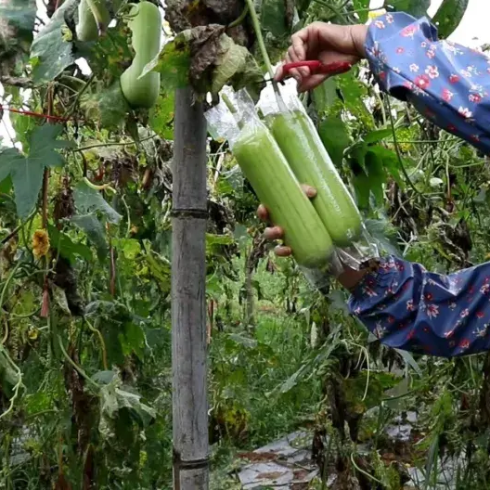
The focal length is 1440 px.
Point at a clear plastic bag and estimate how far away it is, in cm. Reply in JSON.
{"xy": [316, 174], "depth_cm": 226.0}
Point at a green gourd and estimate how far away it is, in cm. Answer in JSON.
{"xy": [281, 194], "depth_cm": 220.2}
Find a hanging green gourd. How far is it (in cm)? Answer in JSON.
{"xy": [142, 58], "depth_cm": 225.4}
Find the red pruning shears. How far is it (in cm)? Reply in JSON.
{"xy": [318, 67], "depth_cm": 223.0}
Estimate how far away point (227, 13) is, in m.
2.131
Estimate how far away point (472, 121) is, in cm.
214.2
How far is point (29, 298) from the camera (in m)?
2.973
